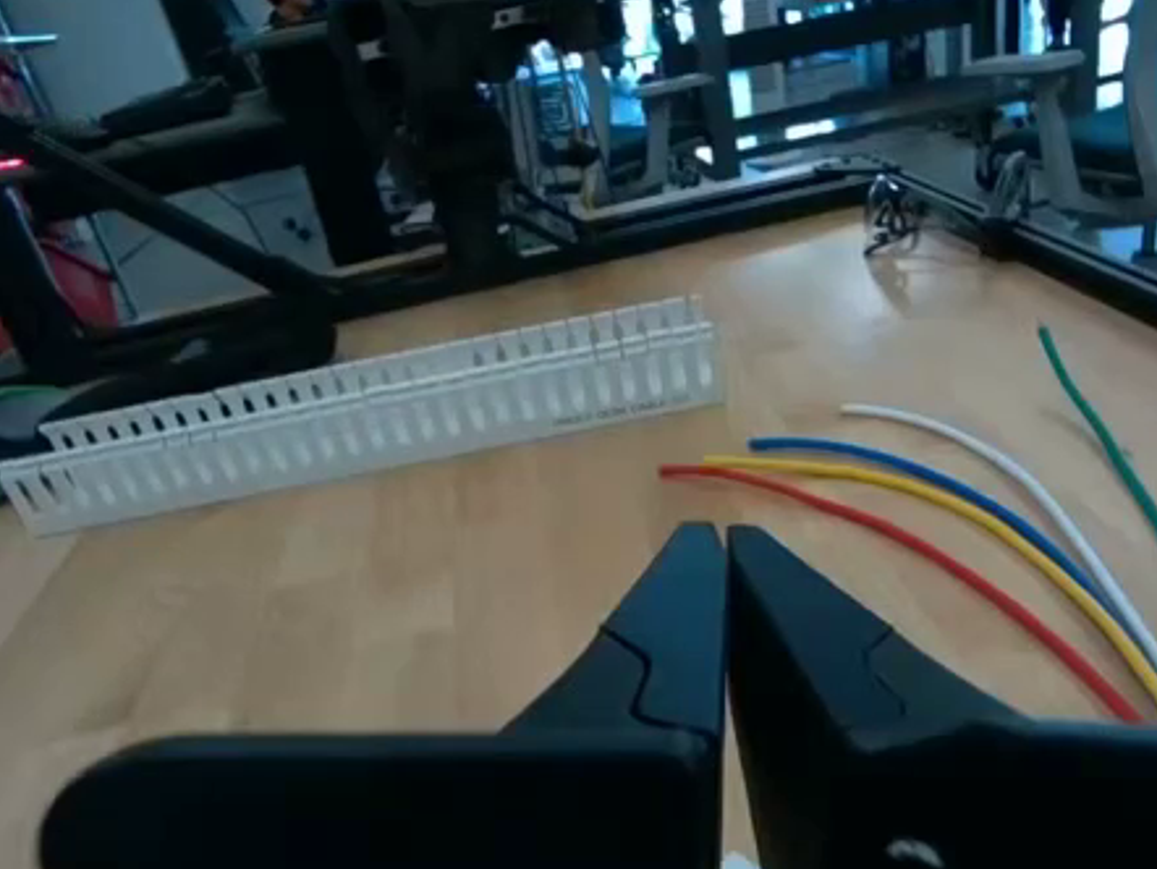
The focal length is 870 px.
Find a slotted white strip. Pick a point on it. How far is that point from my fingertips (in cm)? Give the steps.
Where the fingertips would meet: at (706, 559), depth ≈ 10.9 cm
Slotted white strip: at (338, 422), depth ≈ 46.1 cm
Forward = object depth - fingertip depth = 46.1 - 10.9 = 35.2 cm
Right of the fingertips ≈ -16.2 cm
Down from the fingertips ≈ -1.3 cm
Total distance = sqrt(forward^2 + right^2 + down^2) = sqrt(35.2^2 + (-16.2)^2 + (-1.3)^2) = 38.8 cm
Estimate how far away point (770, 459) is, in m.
0.41
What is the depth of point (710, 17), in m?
1.87
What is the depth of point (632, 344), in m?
0.45
